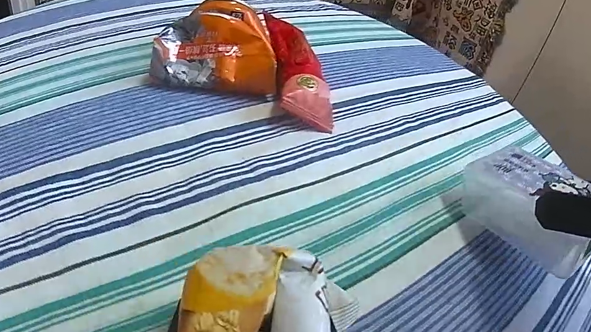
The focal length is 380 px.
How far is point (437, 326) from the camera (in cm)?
16.2
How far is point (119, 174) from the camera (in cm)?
19.5
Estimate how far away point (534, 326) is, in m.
0.166
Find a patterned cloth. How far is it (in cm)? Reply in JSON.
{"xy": [10, 224], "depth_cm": 16.5}
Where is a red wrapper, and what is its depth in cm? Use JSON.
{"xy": [303, 90], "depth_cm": 22.1}
